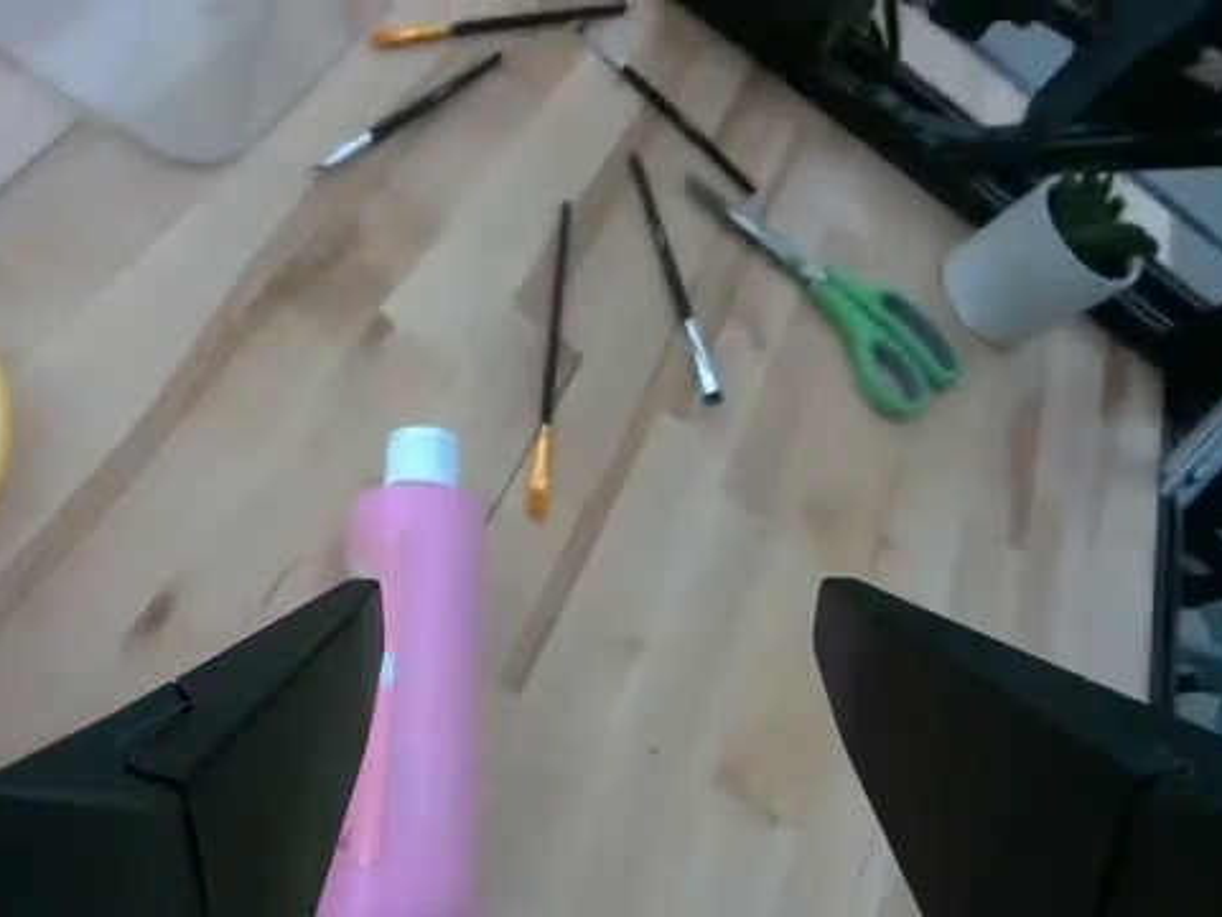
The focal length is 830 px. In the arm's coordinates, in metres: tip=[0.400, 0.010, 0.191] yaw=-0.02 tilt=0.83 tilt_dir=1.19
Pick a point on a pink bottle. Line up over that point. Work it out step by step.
Pink bottle: at (406, 864)
Where the gripper would land: (344, 743)
Error right in the picture ≈ 0.014 m
Error up in the picture ≈ -0.037 m
Picture right, in the arm's axes = (cos(yaw), sin(yaw)) = (cos(-0.02), sin(-0.02)) = (1.000, -0.020)
Picture up, in the arm's axes = (-sin(yaw), cos(yaw)) = (0.020, 1.000)
Move = error right × picture right + error up × picture up = 0.014 × (1.000, -0.020) + (-0.037) × (0.020, 1.000) = (0.013, -0.037) m
Target = tip + move = (0.400, 0.010) + (0.013, -0.037) = (0.413, -0.027) m
Length of the move = √(0.013² + (-0.037)²) = 0.039 m
Lined up before moving (within 0.02 m)? 0.039 ≥ 0.02, so no
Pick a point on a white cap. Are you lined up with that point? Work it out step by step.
White cap: at (423, 447)
Where the gripper would land: (344, 743)
Error right in the picture ≈ 0.012 m
Error up in the picture ≈ 0.098 m
Picture right, in the arm's axes = (cos(yaw), sin(yaw)) = (cos(-0.02), sin(-0.02)) = (1.000, -0.020)
Picture up, in the arm's axes = (-sin(yaw), cos(yaw)) = (0.020, 1.000)
Move = error right × picture right + error up × picture up = 0.012 × (1.000, -0.020) + 0.098 × (0.020, 1.000) = (0.014, 0.098) m
Target = tip + move = (0.400, 0.010) + (0.014, 0.098) = (0.414, 0.108) m
Length of the move = √(0.014² + 0.098²) = 0.099 m
Lined up (within 0.02 m)? 0.099 ≥ 0.02, so no
